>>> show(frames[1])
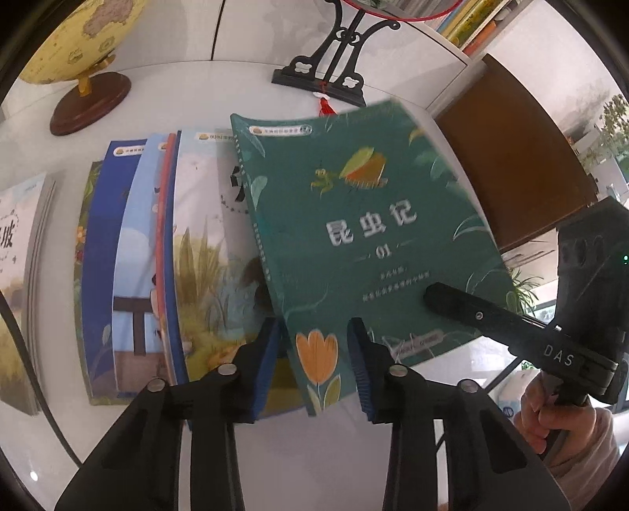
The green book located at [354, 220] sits 6.6 inches from the camera.
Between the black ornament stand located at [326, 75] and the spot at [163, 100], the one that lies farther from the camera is the black ornament stand located at [326, 75].
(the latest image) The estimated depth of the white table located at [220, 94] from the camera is 9.7 inches.
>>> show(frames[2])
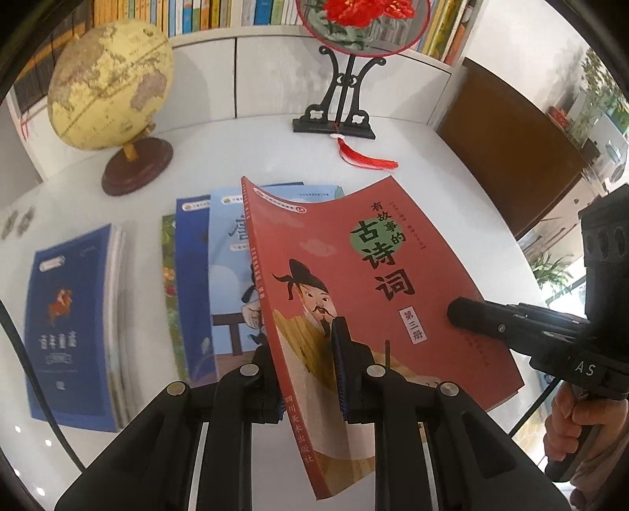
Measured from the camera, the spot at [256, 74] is 13.0 inches away.
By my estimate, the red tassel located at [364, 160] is 14.6 inches from the camera.
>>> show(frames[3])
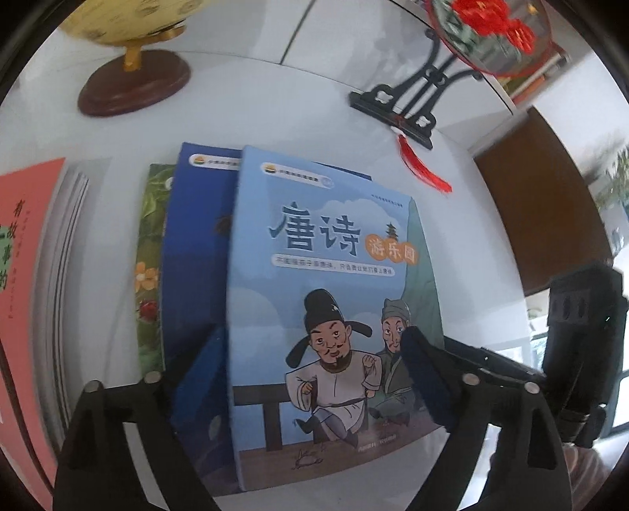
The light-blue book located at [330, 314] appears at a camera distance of 5.5 inches.
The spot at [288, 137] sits 8.3 inches from the camera.
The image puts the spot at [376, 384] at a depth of 5.3 inches.
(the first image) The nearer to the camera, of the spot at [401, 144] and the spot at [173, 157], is the spot at [173, 157].
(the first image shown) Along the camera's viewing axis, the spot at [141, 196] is 5.9 inches out.
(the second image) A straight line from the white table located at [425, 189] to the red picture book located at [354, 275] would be 11.3 inches long.
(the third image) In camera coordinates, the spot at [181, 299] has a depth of 4.5 inches.
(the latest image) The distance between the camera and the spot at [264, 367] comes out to 4.4 inches.
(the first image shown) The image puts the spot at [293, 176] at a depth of 6.6 inches.
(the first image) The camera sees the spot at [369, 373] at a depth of 3.1 inches.
